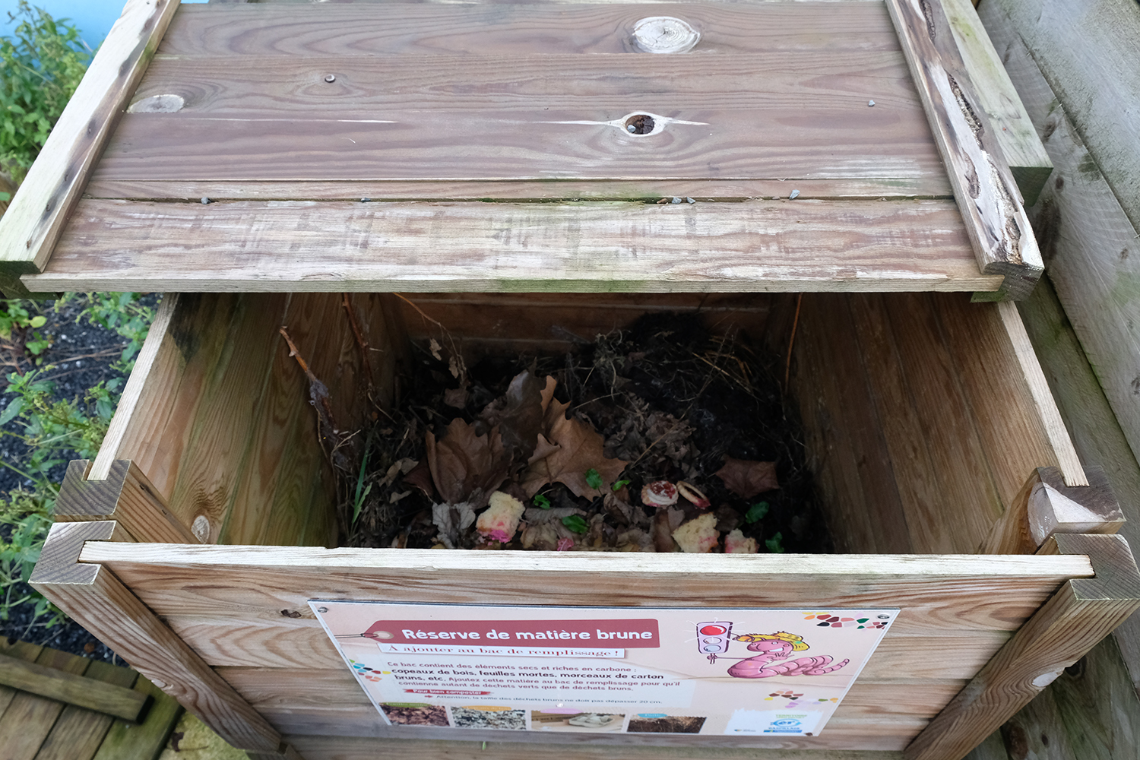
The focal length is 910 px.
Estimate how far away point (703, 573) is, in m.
0.625
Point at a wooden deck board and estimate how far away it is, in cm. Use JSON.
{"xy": [513, 248], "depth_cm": 68.9}
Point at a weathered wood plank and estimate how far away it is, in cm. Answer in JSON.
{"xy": [596, 577], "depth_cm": 63.5}
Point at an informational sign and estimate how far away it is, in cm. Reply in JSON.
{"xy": [601, 668], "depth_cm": 73.4}
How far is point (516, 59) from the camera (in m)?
0.824
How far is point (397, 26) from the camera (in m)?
0.856
